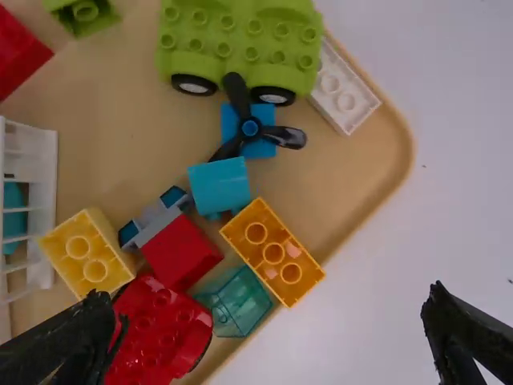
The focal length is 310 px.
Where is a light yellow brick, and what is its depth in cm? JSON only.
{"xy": [86, 255], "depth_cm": 17.4}
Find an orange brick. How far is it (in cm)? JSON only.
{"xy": [273, 251], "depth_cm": 18.9}
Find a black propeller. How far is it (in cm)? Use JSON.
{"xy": [249, 127], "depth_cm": 17.9}
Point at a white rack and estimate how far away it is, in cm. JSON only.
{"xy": [45, 205], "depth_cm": 18.8}
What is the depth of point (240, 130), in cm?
18.0
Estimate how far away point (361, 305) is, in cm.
22.0
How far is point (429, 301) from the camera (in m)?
0.093
